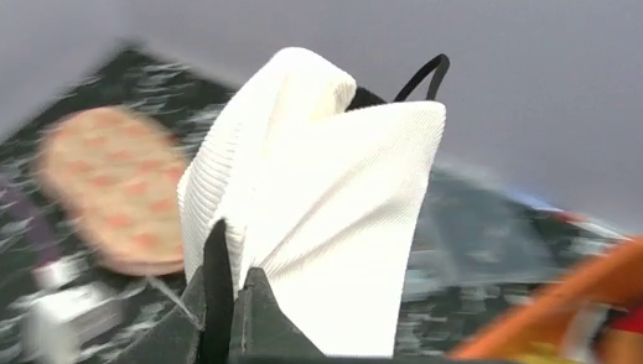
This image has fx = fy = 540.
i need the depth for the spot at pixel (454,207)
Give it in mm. Approx. 802mm.
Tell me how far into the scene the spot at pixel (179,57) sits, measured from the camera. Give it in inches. Approx. 38.6in.
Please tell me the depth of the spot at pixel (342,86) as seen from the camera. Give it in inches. Approx. 7.5in.
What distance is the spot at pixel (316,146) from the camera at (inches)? Approx. 6.7in.
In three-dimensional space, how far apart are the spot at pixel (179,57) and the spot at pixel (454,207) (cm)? Approx. 55.4cm.
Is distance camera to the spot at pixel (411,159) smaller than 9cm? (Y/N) N.
